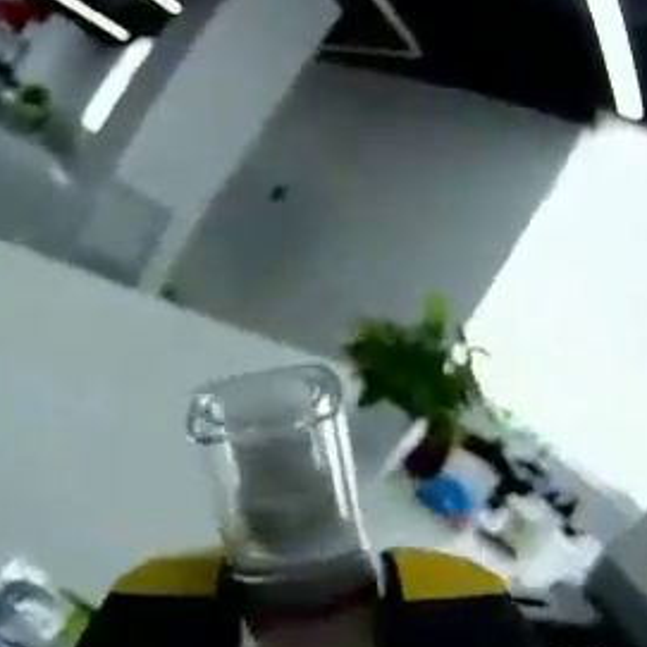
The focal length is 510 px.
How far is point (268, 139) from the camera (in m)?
3.56
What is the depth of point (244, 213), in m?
3.52
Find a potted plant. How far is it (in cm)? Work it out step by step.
Pixel: (416, 366)
Endpoints: (382, 321), (457, 438)
Span in pixels = sqrt((457 - 382)^2 + (438 - 321)^2) = 139 px
True span ≈ 32.2 cm
Depth = focal length * true span / span in pixels = 510 * 32.2 / 139 = 118.1 cm
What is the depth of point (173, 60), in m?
2.45
